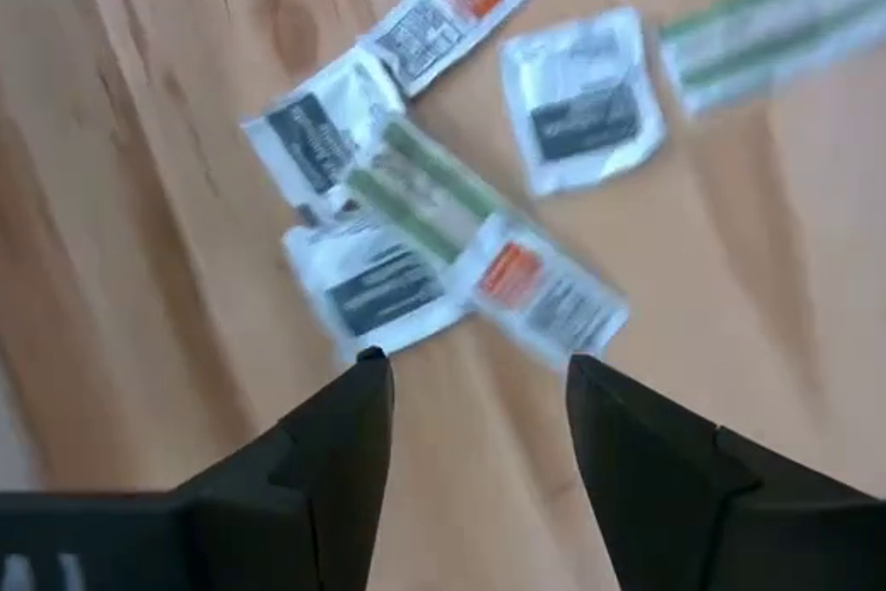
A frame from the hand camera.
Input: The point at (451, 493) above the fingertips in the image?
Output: No.
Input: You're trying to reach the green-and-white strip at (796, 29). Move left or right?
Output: right
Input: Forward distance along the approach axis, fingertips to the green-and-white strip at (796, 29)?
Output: The green-and-white strip at (796, 29): 11.8 cm.
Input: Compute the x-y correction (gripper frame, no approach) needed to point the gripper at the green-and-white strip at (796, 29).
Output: Shift 11.6 cm to the right and 7.6 cm up.
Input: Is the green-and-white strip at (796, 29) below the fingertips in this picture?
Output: No.
